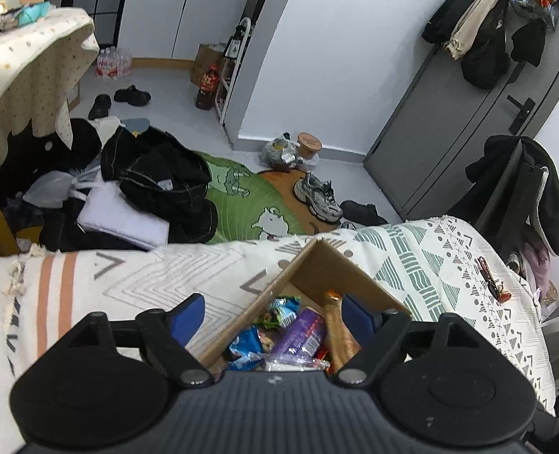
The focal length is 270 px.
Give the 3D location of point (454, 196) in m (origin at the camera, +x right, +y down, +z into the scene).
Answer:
(0.894, -0.162, 1.160)

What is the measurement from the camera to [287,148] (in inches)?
47.77

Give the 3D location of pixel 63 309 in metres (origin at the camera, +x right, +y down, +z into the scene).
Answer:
(-0.233, 0.088, 0.209)

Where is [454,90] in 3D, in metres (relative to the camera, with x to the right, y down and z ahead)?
(0.925, -0.725, 1.060)

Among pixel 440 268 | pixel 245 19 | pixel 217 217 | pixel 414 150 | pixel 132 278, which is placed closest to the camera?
pixel 132 278

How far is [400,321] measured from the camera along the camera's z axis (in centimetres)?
8.8

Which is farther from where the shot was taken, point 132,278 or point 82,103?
point 82,103

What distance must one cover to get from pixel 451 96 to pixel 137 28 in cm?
217.8

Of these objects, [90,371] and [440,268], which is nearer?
[90,371]

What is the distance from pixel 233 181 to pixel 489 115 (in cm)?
127.4

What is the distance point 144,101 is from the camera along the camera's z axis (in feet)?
4.15

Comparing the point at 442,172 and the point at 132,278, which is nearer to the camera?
the point at 132,278

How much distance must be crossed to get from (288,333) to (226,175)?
0.96 metres

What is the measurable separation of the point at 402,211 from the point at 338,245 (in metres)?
1.23

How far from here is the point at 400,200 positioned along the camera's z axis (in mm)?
1479

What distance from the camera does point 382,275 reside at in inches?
16.42

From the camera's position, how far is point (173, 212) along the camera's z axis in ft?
2.47

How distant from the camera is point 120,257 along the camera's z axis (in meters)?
0.28

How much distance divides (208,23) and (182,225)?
5.937ft

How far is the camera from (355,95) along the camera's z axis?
4.168ft

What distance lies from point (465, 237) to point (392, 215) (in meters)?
0.84

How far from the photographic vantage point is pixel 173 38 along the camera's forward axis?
1609 mm

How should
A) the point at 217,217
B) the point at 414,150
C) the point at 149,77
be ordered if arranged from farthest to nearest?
the point at 149,77 → the point at 414,150 → the point at 217,217
